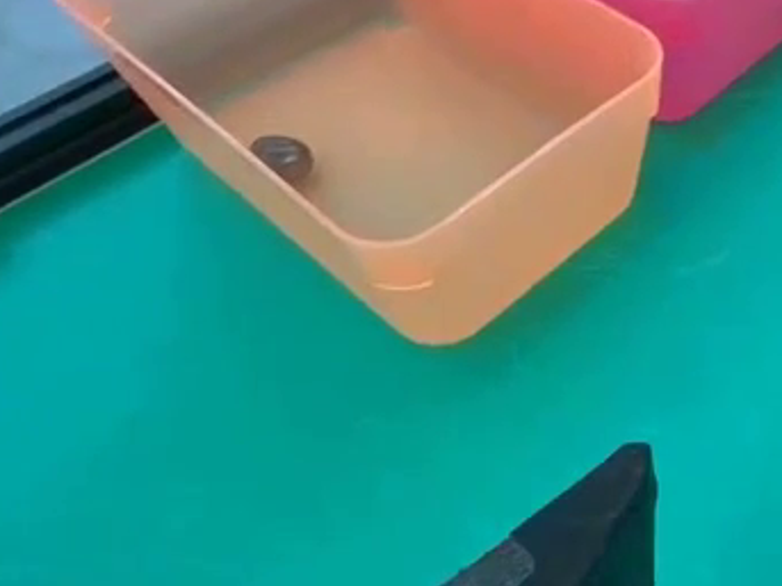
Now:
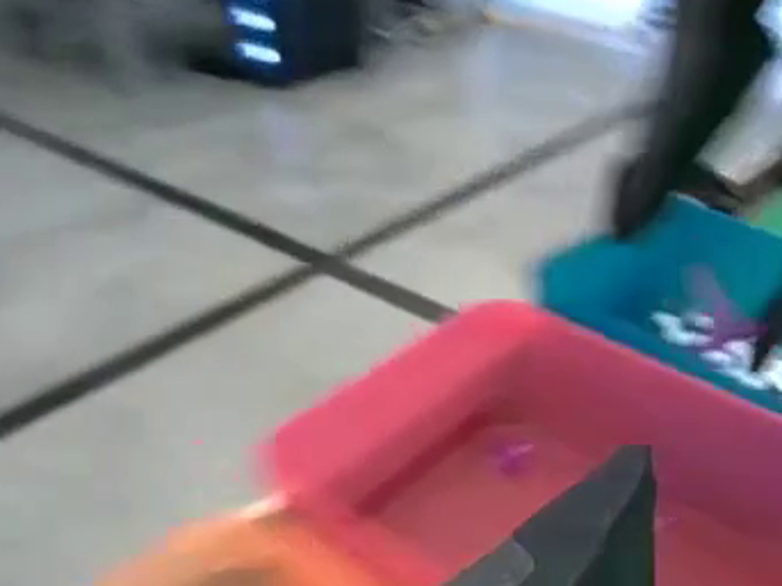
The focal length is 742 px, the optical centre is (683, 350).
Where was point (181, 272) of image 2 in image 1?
out of view
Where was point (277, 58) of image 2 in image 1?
out of view
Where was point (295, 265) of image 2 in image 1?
out of view
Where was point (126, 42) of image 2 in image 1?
out of view
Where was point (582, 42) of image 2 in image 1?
out of view
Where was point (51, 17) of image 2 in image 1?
out of view
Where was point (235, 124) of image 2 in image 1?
out of view
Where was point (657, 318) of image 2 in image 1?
out of view
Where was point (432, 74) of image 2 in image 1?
out of view
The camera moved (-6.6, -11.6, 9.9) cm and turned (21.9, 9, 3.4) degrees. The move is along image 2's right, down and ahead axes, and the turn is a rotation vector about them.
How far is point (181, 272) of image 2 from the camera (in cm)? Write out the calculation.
Same point in image 1: out of view, so can't triangulate
Estimated depth ≈ 180.3 cm
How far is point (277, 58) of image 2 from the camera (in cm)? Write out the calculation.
Same point in image 1: out of view, so can't triangulate
Estimated depth ≈ 296.6 cm
